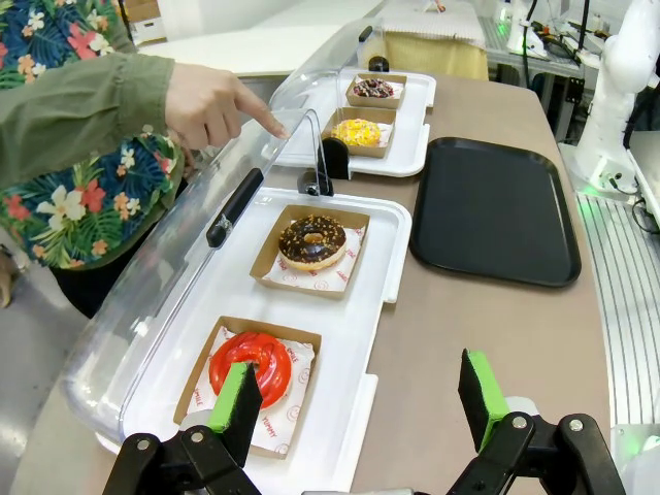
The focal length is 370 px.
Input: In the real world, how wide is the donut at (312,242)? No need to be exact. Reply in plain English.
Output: The width across the donut at (312,242) works out to 4 inches.
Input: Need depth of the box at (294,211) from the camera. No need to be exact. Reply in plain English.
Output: The box at (294,211) is at a depth of 22 inches.
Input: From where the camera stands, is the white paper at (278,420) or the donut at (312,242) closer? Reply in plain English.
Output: Of the donut at (312,242) and the white paper at (278,420), the one nearer the lens is the white paper.
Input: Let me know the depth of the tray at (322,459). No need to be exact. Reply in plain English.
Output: The distance from the camera to the tray at (322,459) comes out to 13 inches.
